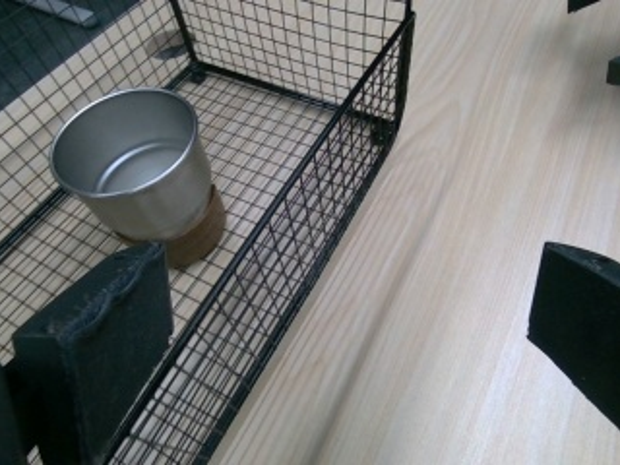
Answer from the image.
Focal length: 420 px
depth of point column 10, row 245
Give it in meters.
I'd estimate 0.303 m.

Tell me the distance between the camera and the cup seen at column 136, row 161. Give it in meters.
The depth is 0.275 m.

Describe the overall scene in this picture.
A silver, open-topped container sits on a round brown base inside a black wire mesh basket. The basket rests on a light wood-grain surface, and dark gripper fingers reach in from the left and right edges.

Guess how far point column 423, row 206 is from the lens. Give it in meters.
That's 0.301 m.

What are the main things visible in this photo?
Metal cup, wire basket, wooden surface, black gripper fingers

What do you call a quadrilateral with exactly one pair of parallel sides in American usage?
A trapezoid

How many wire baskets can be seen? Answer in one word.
One

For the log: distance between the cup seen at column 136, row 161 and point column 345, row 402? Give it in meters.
About 0.198 m.

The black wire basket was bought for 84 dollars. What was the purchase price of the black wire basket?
The black wire basket was bought for 84 dollars.

